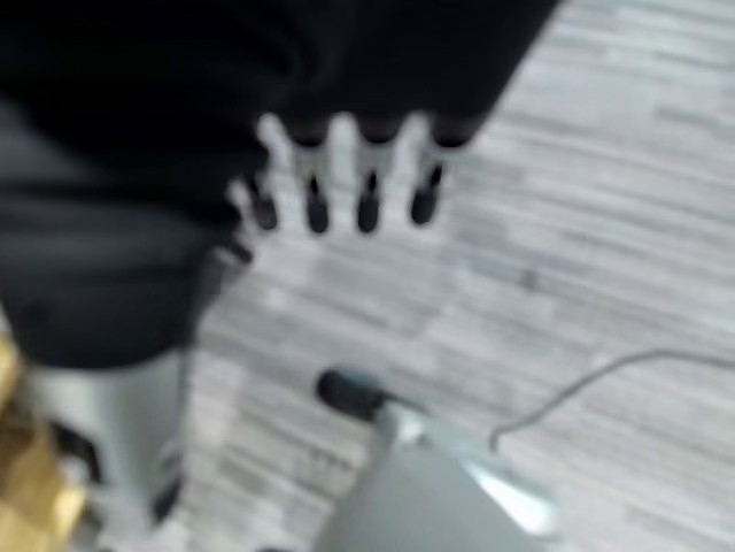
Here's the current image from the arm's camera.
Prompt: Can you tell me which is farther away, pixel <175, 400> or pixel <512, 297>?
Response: pixel <512, 297>

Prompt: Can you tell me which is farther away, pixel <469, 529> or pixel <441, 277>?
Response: pixel <441, 277>

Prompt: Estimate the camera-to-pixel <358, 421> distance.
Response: 57.2 cm

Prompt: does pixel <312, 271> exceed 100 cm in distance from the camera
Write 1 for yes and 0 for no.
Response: 0

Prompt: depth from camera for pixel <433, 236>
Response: 62.1 cm

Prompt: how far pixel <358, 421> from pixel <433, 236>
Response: 33.0 cm

